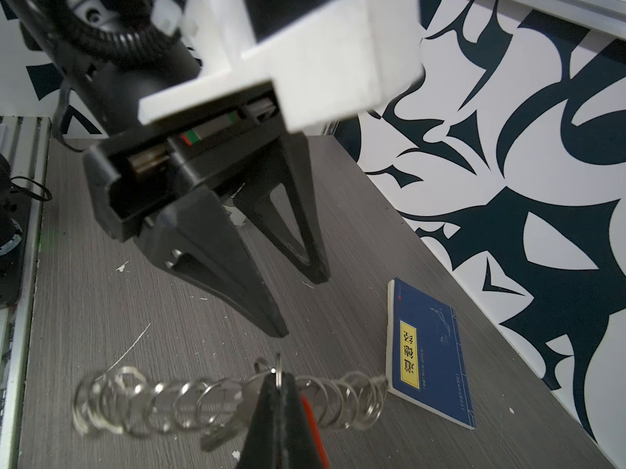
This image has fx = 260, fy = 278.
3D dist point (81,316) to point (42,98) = 46 cm
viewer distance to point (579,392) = 50 cm
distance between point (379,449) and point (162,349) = 30 cm
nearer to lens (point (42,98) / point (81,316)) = point (81,316)
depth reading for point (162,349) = 31 cm
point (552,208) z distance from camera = 50 cm
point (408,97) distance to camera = 67 cm
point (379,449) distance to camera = 34 cm
